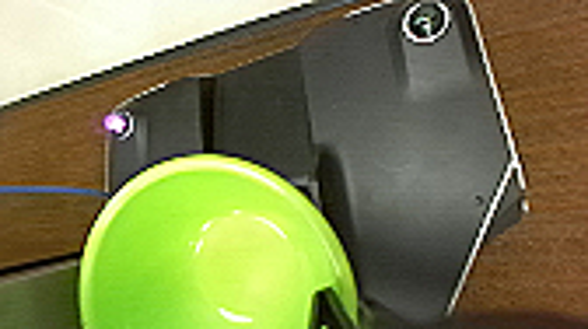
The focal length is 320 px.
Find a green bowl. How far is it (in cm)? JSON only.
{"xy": [215, 250], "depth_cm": 17.6}
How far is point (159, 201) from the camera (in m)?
0.16
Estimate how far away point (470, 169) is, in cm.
36.0
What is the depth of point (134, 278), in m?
0.16
